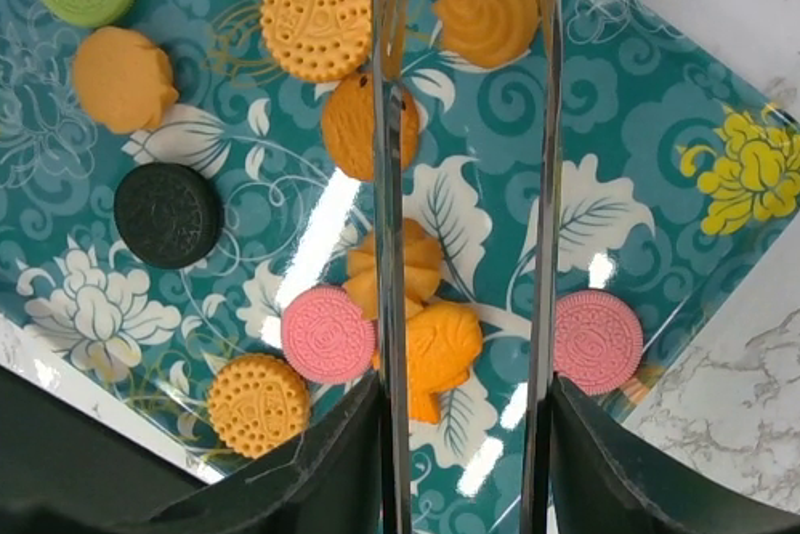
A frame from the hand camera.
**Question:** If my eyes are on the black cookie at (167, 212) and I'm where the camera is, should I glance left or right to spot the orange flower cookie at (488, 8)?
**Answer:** right

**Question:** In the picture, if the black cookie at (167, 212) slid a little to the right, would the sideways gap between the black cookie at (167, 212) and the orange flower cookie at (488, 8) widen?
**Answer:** no

